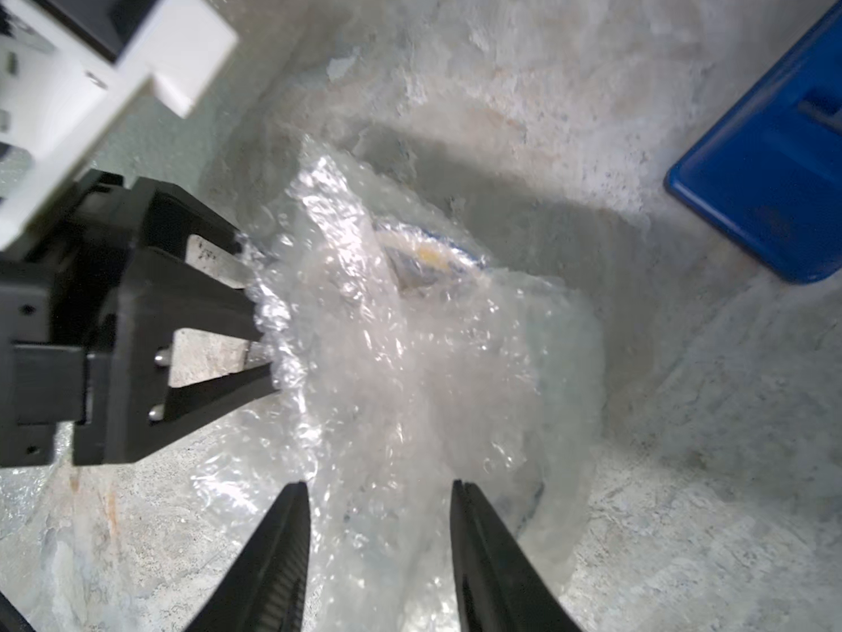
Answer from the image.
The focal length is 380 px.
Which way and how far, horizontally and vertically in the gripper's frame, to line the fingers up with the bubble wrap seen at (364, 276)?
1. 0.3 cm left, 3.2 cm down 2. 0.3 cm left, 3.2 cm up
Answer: 2
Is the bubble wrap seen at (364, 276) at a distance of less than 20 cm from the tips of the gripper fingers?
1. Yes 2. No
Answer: 1
